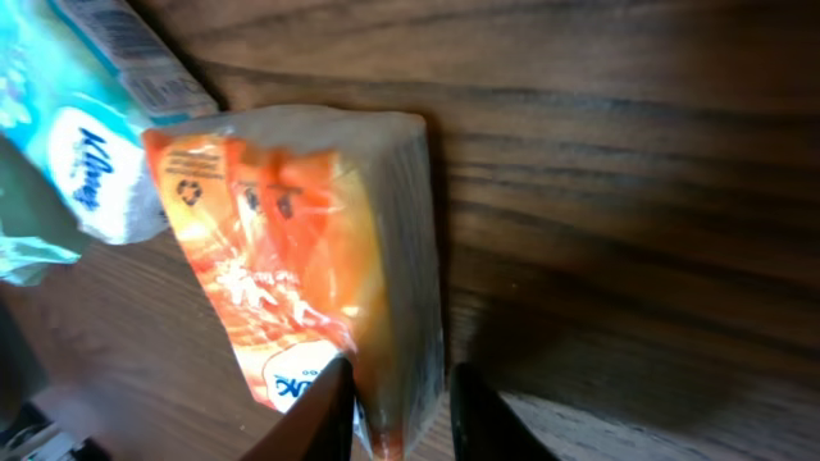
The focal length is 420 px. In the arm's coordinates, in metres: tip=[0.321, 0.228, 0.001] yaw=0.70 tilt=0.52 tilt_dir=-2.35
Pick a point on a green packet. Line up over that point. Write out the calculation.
Green packet: pixel (44, 242)
Spot straight below the gripper: (405, 381)
Error right in the image ≈ -0.135 m
Error up in the image ≈ 0.005 m
Image right, in the arm's axes = (cos(yaw), sin(yaw)) = (cos(0.70), sin(0.70)) = (0.765, 0.644)
Image up, in the arm's axes = (-sin(yaw), cos(yaw)) = (-0.644, 0.765)
Move = error right × image right + error up × image up = -0.135 × (0.765, 0.644) + 0.005 × (-0.644, 0.765) = (-0.106, -0.083) m
Target = tip + move = (0.321, 0.228) + (-0.106, -0.083) = (0.215, 0.145) m
Length of the move = √((-0.106)² + (-0.083)²) = 0.135 m
Lined up already (within 0.02 m)? 0.135 ≥ 0.02, so no
